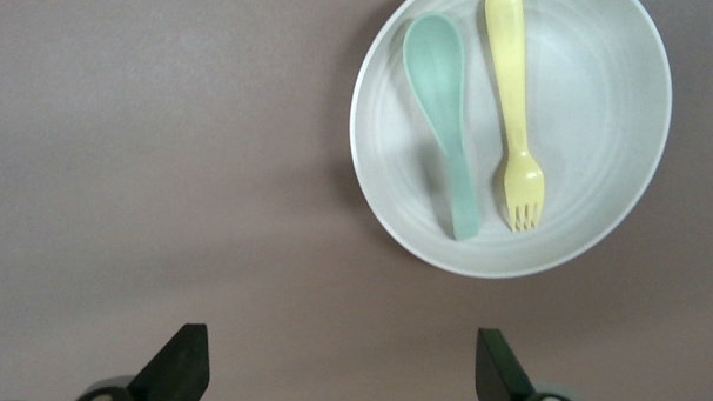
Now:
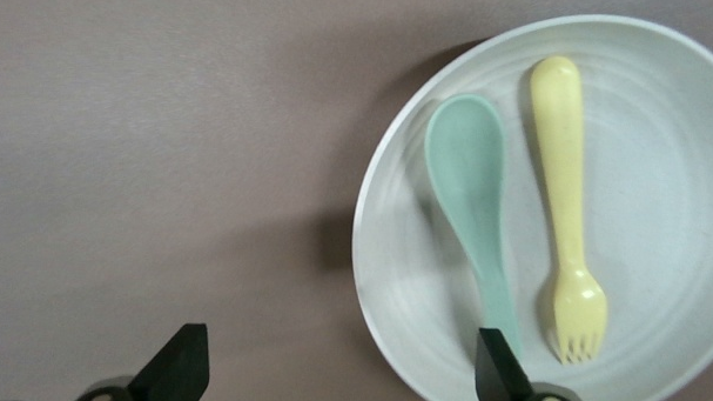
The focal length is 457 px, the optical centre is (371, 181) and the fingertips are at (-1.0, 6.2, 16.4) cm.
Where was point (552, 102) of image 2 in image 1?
[501, 21]
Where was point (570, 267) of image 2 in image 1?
[516, 153]
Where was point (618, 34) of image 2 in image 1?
out of view
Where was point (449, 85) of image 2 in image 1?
[421, 7]
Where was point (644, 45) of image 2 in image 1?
out of view
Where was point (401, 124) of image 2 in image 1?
[384, 35]
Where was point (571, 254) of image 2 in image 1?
[517, 142]
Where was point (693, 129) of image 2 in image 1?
[612, 44]
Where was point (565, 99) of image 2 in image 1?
[511, 18]
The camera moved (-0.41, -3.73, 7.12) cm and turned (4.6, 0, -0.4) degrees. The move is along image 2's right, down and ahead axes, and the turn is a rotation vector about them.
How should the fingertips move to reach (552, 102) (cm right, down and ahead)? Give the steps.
In image 1: (501, 21)
Lens distortion: small
Corrected for the turn = (501, 21) rotated by (-4.6, 0, 0.4) degrees = (499, 62)
Disparity in x = 499 − 552 = -53 px
Pixels from centre = 499 − 371 = 128 px
Depth = (focal length × move right − pixels from centre × move ahead) ÷ disparity = (457 × (-0.41) − 128 × 7.12) ÷ (-53) = (-187.37 − 911.36) ÷ (-53) = -1098.73 ÷ (-53) = 20.7 cm
Right of the camera = (x − centre x) × depth ÷ focal length = (552 − 371) × 20.7 ÷ 457 = 8.2 cm
Down from the camera = (y − centre y) × depth ÷ focal length = (102 − 181) × 20.7 ÷ 457 = -3.6 cm
From the fingertips = (right, down, depth) − fingertips = (8.2, -3.6, 20.7) − (-1.0, 6.2, 16.4) = (9.2, -9.8, 4.3) cm
Between the fingers? no
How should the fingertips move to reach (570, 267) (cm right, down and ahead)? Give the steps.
In image 1: (516, 153)
Lens distortion: small
Corrected for the turn = (516, 153) rotated by (-4.6, 0, 0.4) degrees = (516, 191)
Disparity in y = 191 − 267 = -76 px
Pixels from centre = 191 − 181 = 10 px
Depth = (focal length × move down − pixels from centre × move ahead) ÷ disparity = (457 × (-3.73) − 10 × 7.12) ÷ (-76) = (-1704.61 − 71.2) ÷ (-76) = -1775.81 ÷ (-76) = 23.4 cm
Right of the camera = (x − centre x) × depth ÷ focal length = (570 − 371) × 23.4 ÷ 457 = 10.2 cm
Down from the camera = (y − centre y) × depth ÷ focal length = (267 − 181) × 23.4 ÷ 457 = 4.4 cm
From the fingertips = (right, down, depth) − fingertips = (10.2, 4.4, 23.4) − (-1.0, 6.2, 16.4) = (11.2, -1.8, 7.0) cm
Between the fingers? no
